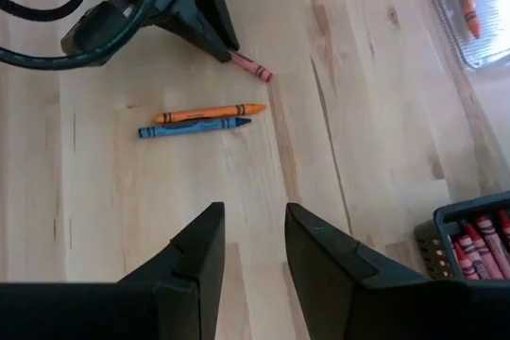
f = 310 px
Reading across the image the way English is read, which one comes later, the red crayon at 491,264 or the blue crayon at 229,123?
the red crayon

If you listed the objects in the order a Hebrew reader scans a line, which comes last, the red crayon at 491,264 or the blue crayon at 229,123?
the blue crayon

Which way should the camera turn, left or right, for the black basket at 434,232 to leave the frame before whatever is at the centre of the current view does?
left

